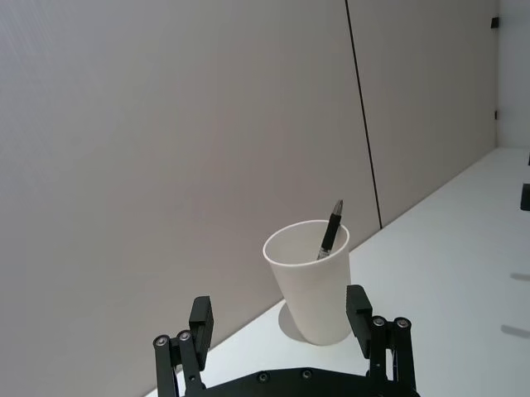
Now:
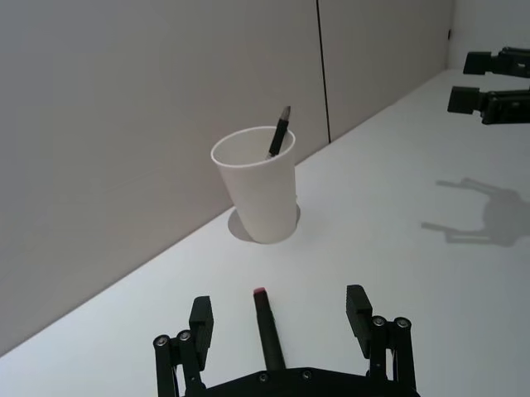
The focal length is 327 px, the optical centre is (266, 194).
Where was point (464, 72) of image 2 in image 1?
[526, 165]
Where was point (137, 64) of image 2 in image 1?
[196, 167]
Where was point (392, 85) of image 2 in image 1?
[441, 167]
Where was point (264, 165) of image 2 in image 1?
[317, 265]
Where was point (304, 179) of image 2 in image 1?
[356, 269]
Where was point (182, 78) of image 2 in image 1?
[236, 177]
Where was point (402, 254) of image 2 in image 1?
[479, 366]
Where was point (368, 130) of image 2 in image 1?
[421, 214]
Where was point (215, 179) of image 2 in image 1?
[265, 270]
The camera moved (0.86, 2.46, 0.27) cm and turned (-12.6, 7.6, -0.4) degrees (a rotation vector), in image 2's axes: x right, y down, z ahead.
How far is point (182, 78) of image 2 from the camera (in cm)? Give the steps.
In image 1: (236, 177)
Lens distortion: small
With the camera's turn undone = (236, 177) rotated by (12.6, -7.6, 0.4) degrees = (190, 101)
Shift in y = 101 - 78 = 23 px
Pixels from centre = 101 - 194 = -93 px
Depth = (focal length · move down - pixels from centre · move ahead) / shift = (327 · 2.46 - (-93) · 0.27) / 23 = (804.42 - (-25.11)) / 23 = 829.53 / 23 = 36.1 cm
